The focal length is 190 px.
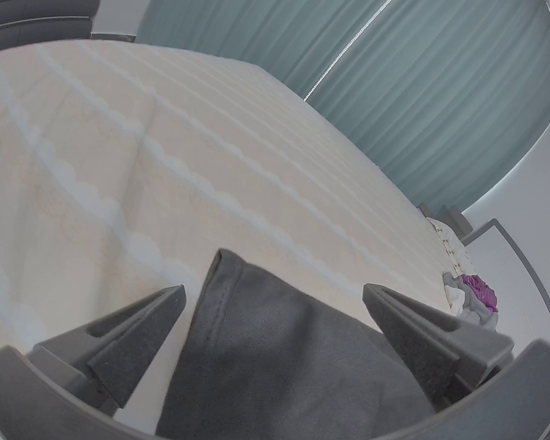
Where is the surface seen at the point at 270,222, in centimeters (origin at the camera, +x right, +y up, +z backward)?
(-0.5, -0.3, -18.2)

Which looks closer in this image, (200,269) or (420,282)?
(200,269)

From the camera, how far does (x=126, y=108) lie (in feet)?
0.48

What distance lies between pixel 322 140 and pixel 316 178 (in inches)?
10.83

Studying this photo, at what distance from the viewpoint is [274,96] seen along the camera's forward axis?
54.7 centimetres

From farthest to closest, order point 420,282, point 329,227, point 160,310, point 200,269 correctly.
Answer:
point 420,282, point 329,227, point 200,269, point 160,310

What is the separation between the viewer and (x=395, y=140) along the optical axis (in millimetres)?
1152

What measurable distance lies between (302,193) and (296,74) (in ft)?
4.04

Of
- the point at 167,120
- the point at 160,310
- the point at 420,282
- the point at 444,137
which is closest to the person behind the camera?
the point at 160,310

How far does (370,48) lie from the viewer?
831 mm

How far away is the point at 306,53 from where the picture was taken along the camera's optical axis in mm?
958

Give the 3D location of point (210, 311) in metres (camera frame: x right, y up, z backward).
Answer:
(-0.036, -0.053, -0.103)

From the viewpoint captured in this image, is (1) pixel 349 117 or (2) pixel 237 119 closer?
(2) pixel 237 119

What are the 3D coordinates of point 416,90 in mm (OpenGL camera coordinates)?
(942, 824, -903)

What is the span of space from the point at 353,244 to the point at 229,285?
0.645 ft

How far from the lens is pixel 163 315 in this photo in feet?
0.24

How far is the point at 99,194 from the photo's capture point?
96 millimetres

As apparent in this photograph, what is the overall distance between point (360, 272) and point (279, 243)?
0.405 feet

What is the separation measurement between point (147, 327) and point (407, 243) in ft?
1.80

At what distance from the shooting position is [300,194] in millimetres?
250

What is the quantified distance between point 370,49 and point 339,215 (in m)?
1.28

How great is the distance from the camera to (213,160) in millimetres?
184
